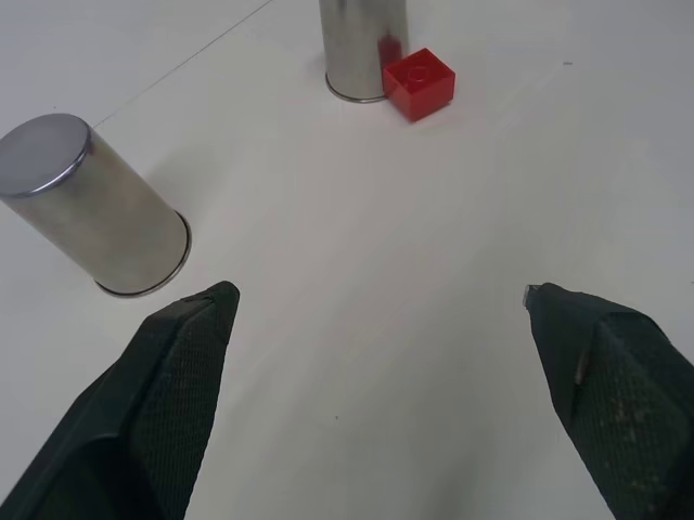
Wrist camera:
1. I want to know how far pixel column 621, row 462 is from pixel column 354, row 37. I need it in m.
0.24
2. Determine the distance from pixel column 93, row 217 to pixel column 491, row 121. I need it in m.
0.22
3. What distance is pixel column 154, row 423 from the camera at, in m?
0.06
